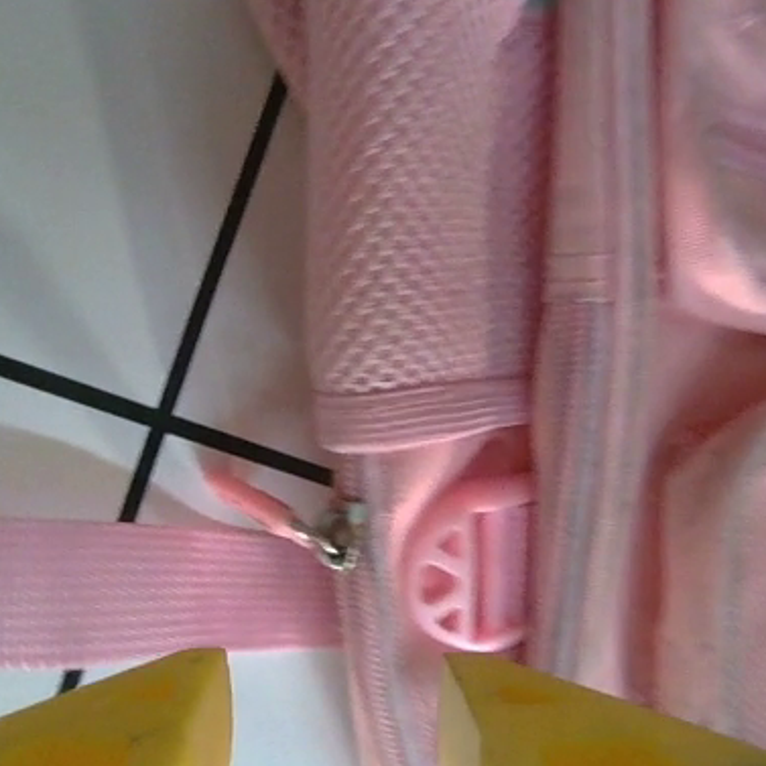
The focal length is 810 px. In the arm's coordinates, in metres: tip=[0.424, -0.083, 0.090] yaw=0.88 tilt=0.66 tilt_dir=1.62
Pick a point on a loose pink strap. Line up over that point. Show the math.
Loose pink strap: pixel (41, 586)
Spot straight below the gripper: (141, 559)
Gap right in the image ~ -0.019 m
Gap up in the image ~ -0.004 m
Image right, in the arm's axes = (cos(yaw), sin(yaw)) = (cos(0.88), sin(0.88)) = (0.637, 0.771)
Image up, in the arm's axes = (-sin(yaw), cos(yaw)) = (-0.771, 0.637)
Move = gap right * image right + gap up * image up = -0.019 * (0.637, 0.771) + (-0.004) * (-0.771, 0.637) = (-0.009, -0.017) m
Goal = tip + move = (0.424, -0.083) + (-0.009, -0.017) = (0.415, -0.100) m
Distance to move = sqrt((-0.009)**2 + (-0.017)**2) = 0.019 m
Lined up already (within 0.02 m)? 0.019 < 0.02, so yes
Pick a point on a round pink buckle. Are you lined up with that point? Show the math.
Round pink buckle: pixel (456, 571)
Spot straight below the gripper: (141, 559)
Gap right in the image ~ 0.049 m
Gap up in the image ~ -0.001 m
Image right, in the arm's axes = (cos(yaw), sin(yaw)) = (cos(0.88), sin(0.88)) = (0.637, 0.771)
Image up, in the arm's axes = (-sin(yaw), cos(yaw)) = (-0.771, 0.637)
Move = gap right * image right + gap up * image up = 0.049 * (0.637, 0.771) + (-0.001) * (-0.771, 0.637) = (0.032, 0.037) m
Goal = tip + move = (0.424, -0.083) + (0.032, 0.037) = (0.456, -0.046) m
Distance to move = sqrt(0.032**2 + 0.037**2) = 0.049 m
Lined up (within 0.02 m)? 0.049 >= 0.02, so no
